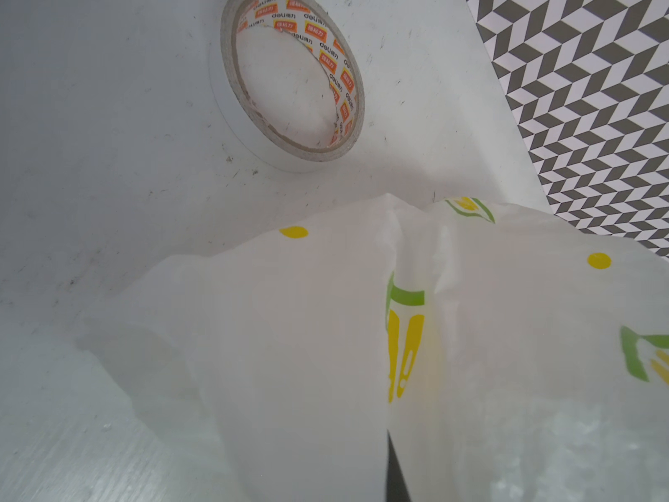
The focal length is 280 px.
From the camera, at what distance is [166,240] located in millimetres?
154

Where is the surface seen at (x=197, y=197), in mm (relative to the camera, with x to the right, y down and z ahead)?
(-74, -26, 164)

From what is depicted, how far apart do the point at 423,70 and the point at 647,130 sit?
330 millimetres

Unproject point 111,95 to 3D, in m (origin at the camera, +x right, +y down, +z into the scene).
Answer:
(-0.103, -0.067, 0.148)

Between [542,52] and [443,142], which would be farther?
[542,52]

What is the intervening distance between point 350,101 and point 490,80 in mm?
287

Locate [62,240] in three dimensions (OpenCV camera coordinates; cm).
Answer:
(-11.6, -0.3, 13.3)

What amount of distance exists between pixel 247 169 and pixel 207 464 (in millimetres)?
157

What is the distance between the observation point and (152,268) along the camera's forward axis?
0.15 meters

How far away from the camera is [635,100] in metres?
0.33

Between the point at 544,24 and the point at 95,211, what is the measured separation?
46.7 cm

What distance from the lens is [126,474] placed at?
13.7 centimetres

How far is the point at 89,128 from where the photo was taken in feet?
0.47

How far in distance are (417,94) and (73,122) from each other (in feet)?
0.86

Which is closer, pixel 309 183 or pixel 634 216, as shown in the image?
pixel 309 183

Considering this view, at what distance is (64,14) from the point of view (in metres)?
0.14

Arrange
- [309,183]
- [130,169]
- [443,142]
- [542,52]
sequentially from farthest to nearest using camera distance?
[542,52], [443,142], [309,183], [130,169]

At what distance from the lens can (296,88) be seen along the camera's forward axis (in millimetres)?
203

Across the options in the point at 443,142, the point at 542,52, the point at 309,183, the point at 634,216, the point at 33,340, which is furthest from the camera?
the point at 634,216

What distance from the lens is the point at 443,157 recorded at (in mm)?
303

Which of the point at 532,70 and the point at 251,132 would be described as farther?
the point at 532,70

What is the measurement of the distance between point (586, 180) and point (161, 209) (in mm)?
581

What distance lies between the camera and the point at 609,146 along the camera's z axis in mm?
383
